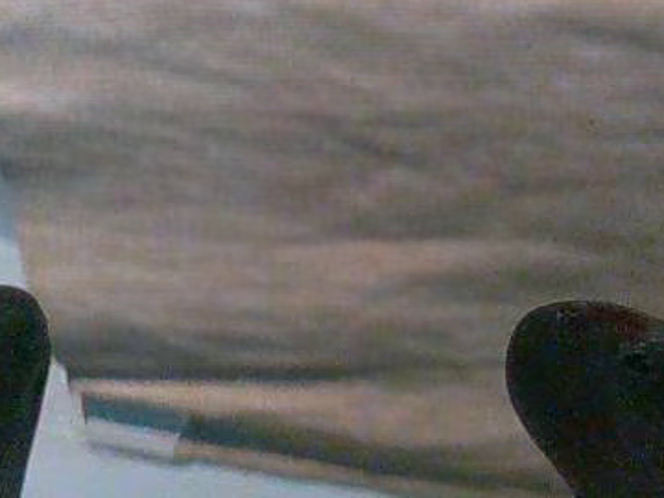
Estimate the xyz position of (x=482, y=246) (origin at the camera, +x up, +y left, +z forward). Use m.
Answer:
(0.001, -0.043, 0.225)

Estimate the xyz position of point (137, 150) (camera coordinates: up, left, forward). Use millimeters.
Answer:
(30, 58, 219)

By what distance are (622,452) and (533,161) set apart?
0.136 metres

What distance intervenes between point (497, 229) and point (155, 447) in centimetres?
17.6

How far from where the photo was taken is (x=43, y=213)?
0.232 meters

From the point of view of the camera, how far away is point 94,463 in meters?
0.321

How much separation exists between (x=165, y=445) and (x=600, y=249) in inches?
7.46

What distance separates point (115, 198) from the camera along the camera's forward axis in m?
0.228

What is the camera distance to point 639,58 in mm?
194

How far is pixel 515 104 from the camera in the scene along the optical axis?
20.2 cm

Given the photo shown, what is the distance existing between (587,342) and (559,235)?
0.136 m

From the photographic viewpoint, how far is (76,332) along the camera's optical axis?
257mm

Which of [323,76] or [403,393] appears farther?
[403,393]

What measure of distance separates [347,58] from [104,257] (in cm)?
10.2

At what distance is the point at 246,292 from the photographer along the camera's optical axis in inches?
9.51

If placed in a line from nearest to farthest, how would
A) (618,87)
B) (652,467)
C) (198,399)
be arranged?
1. (652,467)
2. (618,87)
3. (198,399)

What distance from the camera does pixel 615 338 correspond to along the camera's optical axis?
0.086m

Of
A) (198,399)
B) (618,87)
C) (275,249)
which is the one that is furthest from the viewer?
(198,399)

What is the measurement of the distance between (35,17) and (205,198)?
0.232 feet

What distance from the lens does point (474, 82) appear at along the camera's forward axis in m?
0.201

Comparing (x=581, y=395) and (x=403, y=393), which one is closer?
(x=581, y=395)

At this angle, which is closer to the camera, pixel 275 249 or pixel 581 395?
pixel 581 395

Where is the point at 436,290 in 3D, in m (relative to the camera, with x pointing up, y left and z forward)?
(-0.013, -0.031, 0.235)
